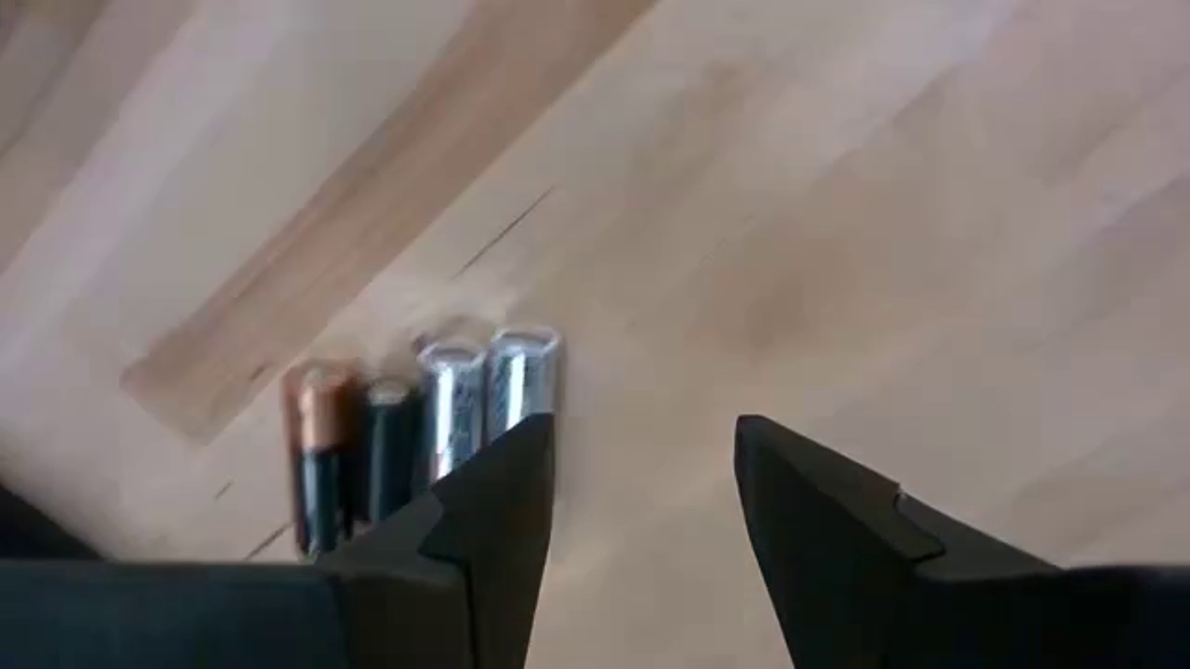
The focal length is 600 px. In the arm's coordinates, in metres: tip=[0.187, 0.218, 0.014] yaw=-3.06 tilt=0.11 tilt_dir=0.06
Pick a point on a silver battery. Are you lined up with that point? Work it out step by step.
Silver battery: pixel (527, 346)
Where the gripper would land: (657, 387)
Error right in the image: about -0.027 m
Error up in the image: about 0.010 m
Image right, in the arm's axes = (cos(yaw), sin(yaw)) = (cos(-3.06), sin(-3.06)) = (-0.997, -0.082)
Image up, in the arm's axes = (-sin(yaw), cos(yaw)) = (0.082, -0.997)
Move = error right * image right + error up * image up = -0.027 * (-0.997, -0.082) + 0.010 * (0.082, -0.997) = (0.028, -0.008) m
Target = tip + move = (0.187, 0.218) + (0.028, -0.008) = (0.215, 0.210) m
Distance to move = sqrt(0.028^2 + (-0.008)^2) = 0.029 m
Lined up (within 0.02 m)? 0.029 >= 0.02, so no
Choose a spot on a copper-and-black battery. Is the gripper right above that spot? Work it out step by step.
Copper-and-black battery: pixel (320, 389)
Where the gripper would land: (657, 387)
Error right in the image: about -0.070 m
Error up in the image: about 0.003 m
Image right, in the arm's axes = (cos(yaw), sin(yaw)) = (cos(-3.06), sin(-3.06)) = (-0.997, -0.082)
Image up, in the arm's axes = (-sin(yaw), cos(yaw)) = (0.082, -0.997)
Move = error right * image right + error up * image up = -0.070 * (-0.997, -0.082) + 0.003 * (0.082, -0.997) = (0.070, 0.003) m
Target = tip + move = (0.187, 0.218) + (0.070, 0.003) = (0.257, 0.221) m
Distance to move = sqrt(0.070^2 + 0.003^2) = 0.070 m
Lined up (within 0.02 m)? 0.070 >= 0.02, so no
